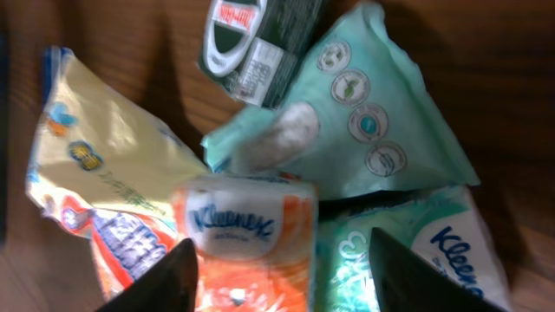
If this photo were cropped to just its right half, would most of the crinkled packet at [110, 161] survive the crop?
No
Moving the crinkled packet at [110, 161] the greatest distance sideways to touch a side border, which border, left or right, would it touch?
Right
